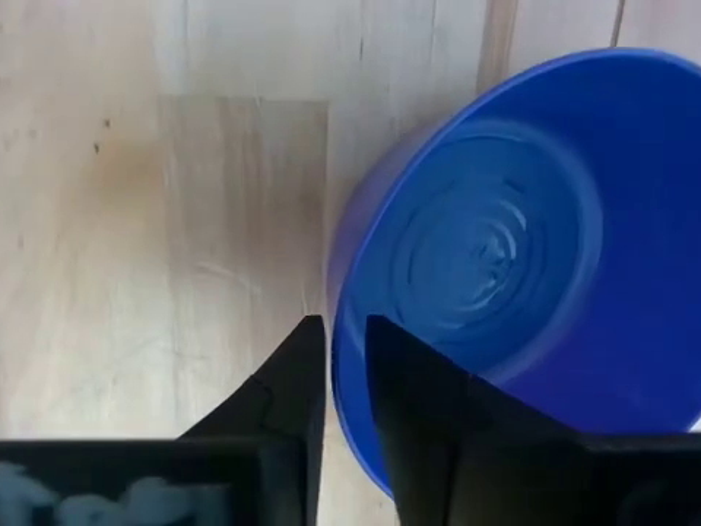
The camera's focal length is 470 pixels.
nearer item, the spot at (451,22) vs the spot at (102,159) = spot at (102,159)
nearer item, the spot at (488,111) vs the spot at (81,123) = spot at (81,123)
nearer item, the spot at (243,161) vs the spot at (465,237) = spot at (243,161)
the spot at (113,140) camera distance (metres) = 0.110
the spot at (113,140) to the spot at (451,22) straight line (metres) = 0.094
